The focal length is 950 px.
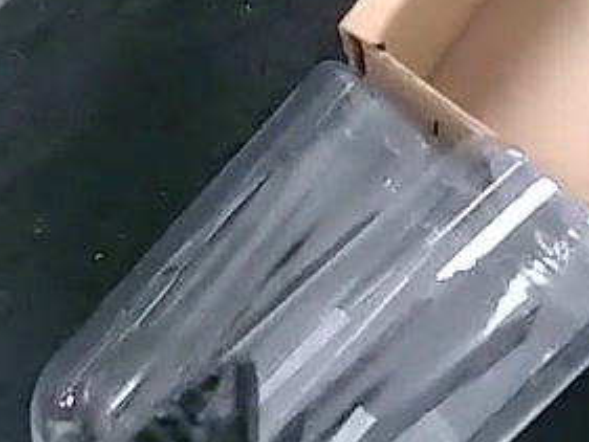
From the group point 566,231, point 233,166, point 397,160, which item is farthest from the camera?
point 233,166

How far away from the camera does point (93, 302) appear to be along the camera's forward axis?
0.222 meters

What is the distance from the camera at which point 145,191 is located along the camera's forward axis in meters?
0.226

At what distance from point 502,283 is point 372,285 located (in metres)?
0.022

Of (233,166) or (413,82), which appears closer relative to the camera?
(413,82)

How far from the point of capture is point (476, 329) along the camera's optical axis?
15.0 cm

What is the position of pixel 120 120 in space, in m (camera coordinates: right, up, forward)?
(-0.041, 0.024, 0.230)

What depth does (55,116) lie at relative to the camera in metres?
0.232

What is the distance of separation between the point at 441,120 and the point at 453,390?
5.1cm

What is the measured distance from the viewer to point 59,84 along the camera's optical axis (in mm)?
234

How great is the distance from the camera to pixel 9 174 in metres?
0.231

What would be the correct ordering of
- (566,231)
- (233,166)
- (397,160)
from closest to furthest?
(566,231)
(397,160)
(233,166)

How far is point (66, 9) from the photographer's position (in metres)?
0.237

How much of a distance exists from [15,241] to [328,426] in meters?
0.107

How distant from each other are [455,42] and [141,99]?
7.5 cm

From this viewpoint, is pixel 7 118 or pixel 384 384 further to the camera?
pixel 7 118

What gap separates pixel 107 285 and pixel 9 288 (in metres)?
0.023

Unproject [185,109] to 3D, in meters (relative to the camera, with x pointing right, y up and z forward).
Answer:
(-0.026, 0.026, 0.228)

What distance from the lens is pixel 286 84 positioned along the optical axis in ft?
0.741

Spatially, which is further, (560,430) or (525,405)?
(560,430)

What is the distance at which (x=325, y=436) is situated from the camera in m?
0.151

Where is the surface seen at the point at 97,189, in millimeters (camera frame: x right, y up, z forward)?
(-46, 7, 227)

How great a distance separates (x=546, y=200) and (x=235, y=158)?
8.9 cm
